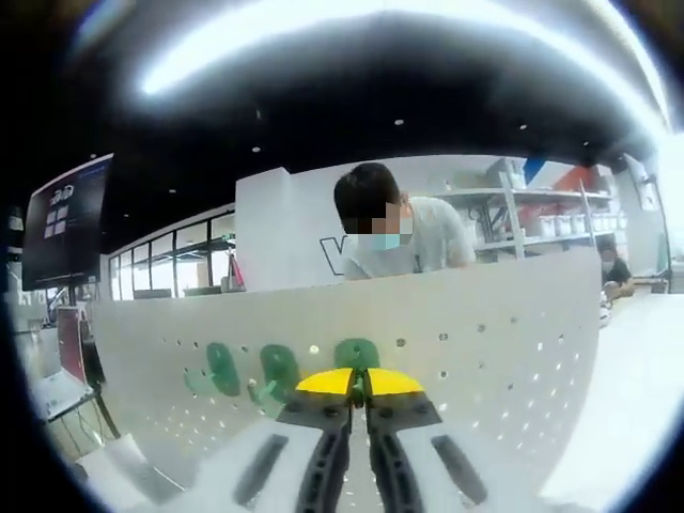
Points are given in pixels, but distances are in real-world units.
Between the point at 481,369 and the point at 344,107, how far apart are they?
2.29m

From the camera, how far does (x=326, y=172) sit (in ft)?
8.95

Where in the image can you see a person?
(401, 230)

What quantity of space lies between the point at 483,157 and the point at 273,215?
2865 millimetres

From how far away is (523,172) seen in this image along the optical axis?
2.06 meters

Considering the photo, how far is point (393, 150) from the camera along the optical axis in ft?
8.33

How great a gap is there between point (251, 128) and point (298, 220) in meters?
1.27

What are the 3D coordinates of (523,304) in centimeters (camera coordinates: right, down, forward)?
(10.8, 2.7, 11.6)

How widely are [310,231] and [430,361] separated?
8.799ft

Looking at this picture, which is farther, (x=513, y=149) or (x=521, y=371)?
(x=513, y=149)

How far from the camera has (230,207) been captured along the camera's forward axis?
11.071ft

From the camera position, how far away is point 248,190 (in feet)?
8.59

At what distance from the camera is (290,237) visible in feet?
8.51

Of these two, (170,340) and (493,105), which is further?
(493,105)

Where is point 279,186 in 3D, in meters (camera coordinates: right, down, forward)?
(-0.951, -0.949, 2.596)

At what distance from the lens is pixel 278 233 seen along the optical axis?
8.367 feet

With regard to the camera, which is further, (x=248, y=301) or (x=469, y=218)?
(x=469, y=218)

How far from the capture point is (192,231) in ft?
11.61
